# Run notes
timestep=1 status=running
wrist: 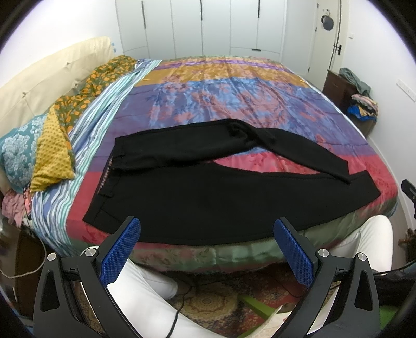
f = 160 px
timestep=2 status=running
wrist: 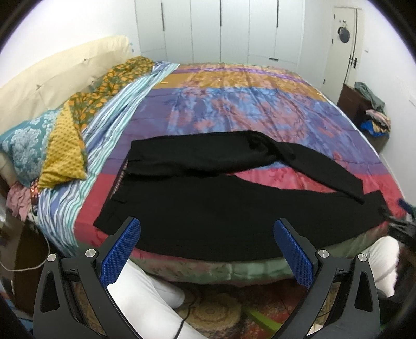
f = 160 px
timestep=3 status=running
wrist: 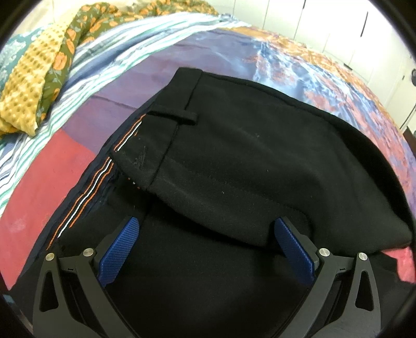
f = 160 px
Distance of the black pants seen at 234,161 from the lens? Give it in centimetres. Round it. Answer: 12 cm
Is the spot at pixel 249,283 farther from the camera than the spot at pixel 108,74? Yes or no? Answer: no
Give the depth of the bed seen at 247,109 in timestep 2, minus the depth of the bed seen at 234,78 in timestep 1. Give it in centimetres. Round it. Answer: -19 cm
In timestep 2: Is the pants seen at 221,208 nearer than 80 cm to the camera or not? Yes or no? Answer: yes
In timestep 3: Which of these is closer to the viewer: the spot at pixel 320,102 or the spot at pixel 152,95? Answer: the spot at pixel 152,95
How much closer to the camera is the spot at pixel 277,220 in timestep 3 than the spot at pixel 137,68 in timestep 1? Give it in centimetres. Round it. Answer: 102 cm
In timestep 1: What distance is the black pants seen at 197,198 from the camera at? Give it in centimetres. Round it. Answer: 37 cm
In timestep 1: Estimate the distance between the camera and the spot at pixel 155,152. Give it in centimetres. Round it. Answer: 46 cm
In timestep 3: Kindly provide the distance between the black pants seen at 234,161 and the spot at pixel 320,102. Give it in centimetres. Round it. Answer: 25 cm
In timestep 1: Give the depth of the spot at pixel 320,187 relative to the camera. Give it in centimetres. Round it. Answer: 37 cm
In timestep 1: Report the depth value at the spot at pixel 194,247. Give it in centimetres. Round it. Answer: 31 cm
